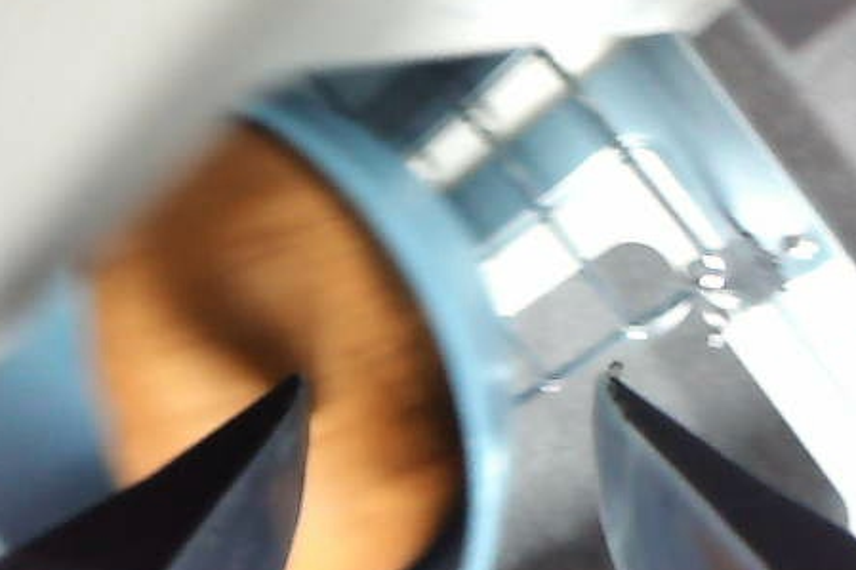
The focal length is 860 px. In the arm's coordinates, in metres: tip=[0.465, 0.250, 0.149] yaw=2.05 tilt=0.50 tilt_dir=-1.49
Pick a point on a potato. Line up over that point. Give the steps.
Potato: pixel (285, 355)
Spot straight below the gripper: (465, 391)
Gap right in the picture ≈ -0.030 m
Gap up in the picture ≈ 0.003 m
Picture right, in the arm's axes = (cos(yaw), sin(yaw)) = (cos(2.05), sin(2.05)) = (-0.461, 0.887)
Picture up, in the arm's axes = (-sin(yaw), cos(yaw)) = (-0.887, -0.461)
Move = gap right × picture right + gap up × picture up = -0.030 × (-0.461, 0.887) + 0.003 × (-0.887, -0.461) = (0.011, -0.028) m
New position = tip + move = (0.465, 0.250) + (0.011, -0.028) = (0.476, 0.222) m
Length of the move = √(0.011² + (-0.028)²) = 0.030 m
Lined up before the move (within 0.02 m)? 0.030 ≥ 0.02, so no
